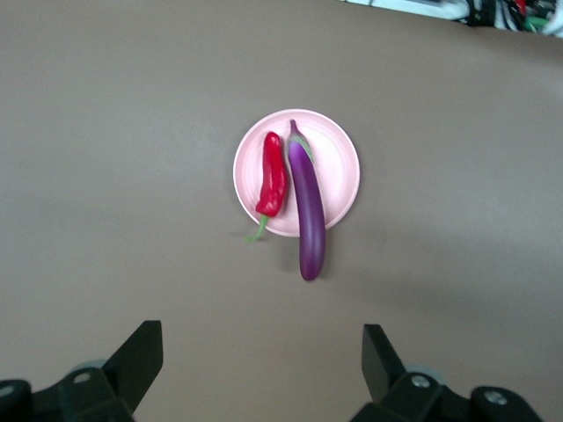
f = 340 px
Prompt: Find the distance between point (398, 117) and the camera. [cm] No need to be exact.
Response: I'd estimate 54 cm.

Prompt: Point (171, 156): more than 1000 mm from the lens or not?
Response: No.

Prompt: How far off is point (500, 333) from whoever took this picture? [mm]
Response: 549 mm from the camera.

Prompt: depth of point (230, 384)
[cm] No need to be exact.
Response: It's 59 cm away.

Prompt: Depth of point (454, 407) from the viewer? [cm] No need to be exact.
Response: Maybe 10 cm.

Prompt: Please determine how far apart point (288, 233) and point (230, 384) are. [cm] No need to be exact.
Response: Approximately 29 cm.

